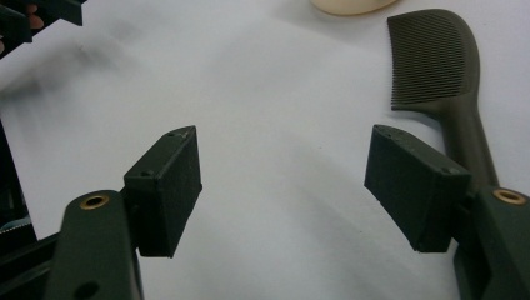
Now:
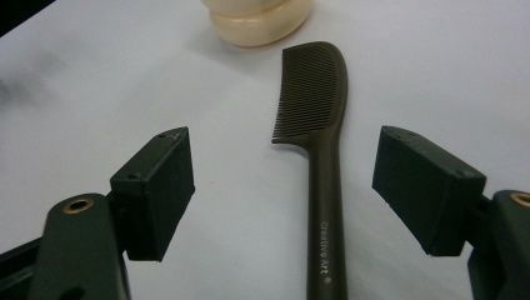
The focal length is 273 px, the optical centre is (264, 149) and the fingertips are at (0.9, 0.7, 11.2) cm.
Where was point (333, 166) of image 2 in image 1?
[476, 135]
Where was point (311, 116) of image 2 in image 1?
[436, 84]
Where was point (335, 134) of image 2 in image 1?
[473, 101]
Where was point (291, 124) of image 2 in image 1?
[410, 91]
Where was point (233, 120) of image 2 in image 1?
[337, 87]
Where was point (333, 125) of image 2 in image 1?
[468, 93]
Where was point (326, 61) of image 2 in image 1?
[445, 29]
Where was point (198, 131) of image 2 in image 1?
[297, 98]
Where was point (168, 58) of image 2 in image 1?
[253, 26]
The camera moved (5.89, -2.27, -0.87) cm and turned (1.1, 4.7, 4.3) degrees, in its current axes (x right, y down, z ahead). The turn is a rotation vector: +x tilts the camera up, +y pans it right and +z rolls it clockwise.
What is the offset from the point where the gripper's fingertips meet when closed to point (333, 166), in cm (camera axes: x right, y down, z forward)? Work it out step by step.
Match in image 1: (476, 135)
Lens distortion: small
Corrected for the turn = (476, 135) rotated by (-1.1, -4.7, -4.3) degrees = (441, 127)
Parallax in x = 441 - 333 = 108 px
Pixels from centre = 441 - 264 = 177 px
Depth = (focal length · move right - pixels from centre · move ahead) / parallax = (273 · 5.89 - 177 · (-0.87)) / 108 = (1607.97 - (-153.99)) / 108 = 1761.96 / 108 = 16.3 cm
Right of the camera = (x - centre x) · depth / focal length = (333 - 264) · 16.3 / 273 = 4.1 cm
Down from the camera = (y - centre y) · depth / focal length = (166 - 149) · 16.3 / 273 = 1.0 cm
Offset = (right, down, depth) - fingertips = (4.1, 1.0, 16.3) - (0.9, 0.7, 11.2) = (3.2, 0.3, 5.1) cm
Between the fingers? no
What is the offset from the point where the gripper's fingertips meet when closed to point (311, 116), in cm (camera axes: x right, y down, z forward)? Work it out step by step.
Match in image 1: (436, 84)
Lens distortion: small
Corrected for the turn = (436, 84) rotated by (-1.1, -4.7, -4.3) degrees = (401, 81)
Parallax in x = 401 - 311 = 90 px
Pixels from centre = 401 - 264 = 137 px
Depth = (focal length · move right - pixels from centre · move ahead) / parallax = (273 · 5.89 - 137 · (-0.87)) / 90 = (1607.97 - (-119.19)) / 90 = 1727.16 / 90 = 19.2 cm
Right of the camera = (x - centre x) · depth / focal length = (311 - 264) · 19.2 / 273 = 3.3 cm
Down from the camera = (y - centre y) · depth / focal length = (116 - 149) · 19.2 / 273 = -2.3 cm
Offset = (right, down, depth) - fingertips = (3.3, -2.3, 19.2) - (0.9, 0.7, 11.2) = (2.4, -3.0, 8.0) cm
Between the fingers? no
